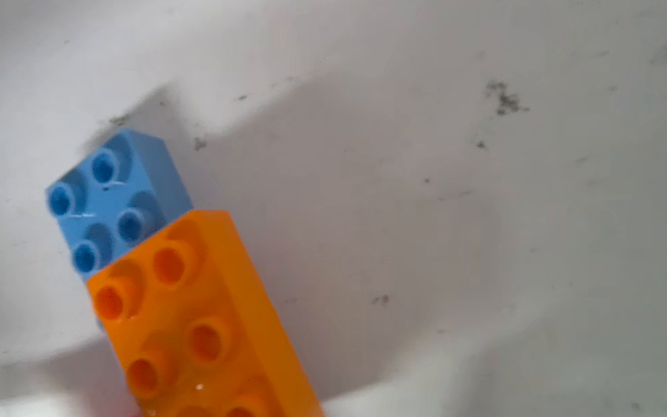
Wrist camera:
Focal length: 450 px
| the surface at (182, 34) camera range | 5.1 inches |
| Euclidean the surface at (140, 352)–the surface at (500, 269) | 3.3 inches |
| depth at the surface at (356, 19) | 4.8 inches |
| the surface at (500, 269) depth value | 4.6 inches |
